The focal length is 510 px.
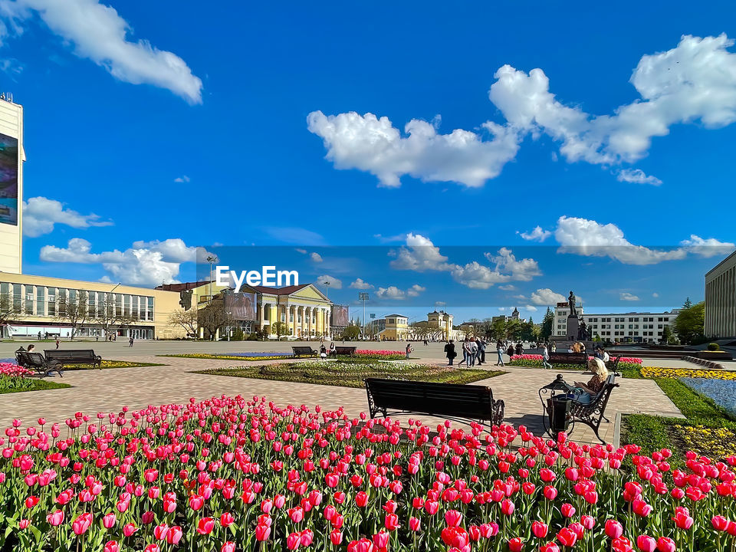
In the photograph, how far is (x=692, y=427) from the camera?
9.08 meters

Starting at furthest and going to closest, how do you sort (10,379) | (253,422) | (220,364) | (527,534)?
(220,364) > (10,379) > (253,422) > (527,534)

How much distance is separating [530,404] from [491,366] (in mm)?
13968

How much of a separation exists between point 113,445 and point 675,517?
19.5ft

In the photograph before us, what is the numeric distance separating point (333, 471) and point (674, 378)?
737 inches

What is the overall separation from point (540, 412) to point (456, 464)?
6.48m

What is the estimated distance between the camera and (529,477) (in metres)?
4.89

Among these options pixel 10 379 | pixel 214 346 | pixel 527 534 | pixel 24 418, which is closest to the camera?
pixel 527 534

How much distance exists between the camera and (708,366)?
1036 inches

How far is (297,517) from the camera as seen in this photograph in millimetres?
3133

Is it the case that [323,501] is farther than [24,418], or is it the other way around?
[24,418]

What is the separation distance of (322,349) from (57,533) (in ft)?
90.3

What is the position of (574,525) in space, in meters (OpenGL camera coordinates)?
(1.16, -1.41, -2.92)

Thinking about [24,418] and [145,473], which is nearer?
[145,473]

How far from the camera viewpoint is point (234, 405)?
8.38 meters

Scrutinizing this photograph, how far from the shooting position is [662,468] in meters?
4.41

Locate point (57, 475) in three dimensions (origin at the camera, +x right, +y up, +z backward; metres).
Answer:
(-3.09, -1.99, -4.90)

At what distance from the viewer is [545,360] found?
81.3 feet

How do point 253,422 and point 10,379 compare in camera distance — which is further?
point 10,379

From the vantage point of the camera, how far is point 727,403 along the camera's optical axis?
12.1 metres

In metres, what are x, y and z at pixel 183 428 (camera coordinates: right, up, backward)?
(-2.36, -1.96, -6.35)

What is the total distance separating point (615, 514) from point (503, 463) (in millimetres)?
914

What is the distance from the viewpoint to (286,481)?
16.0ft
